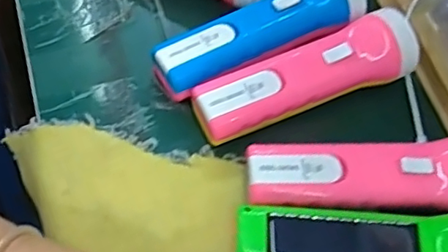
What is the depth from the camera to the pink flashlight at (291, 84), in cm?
41.1
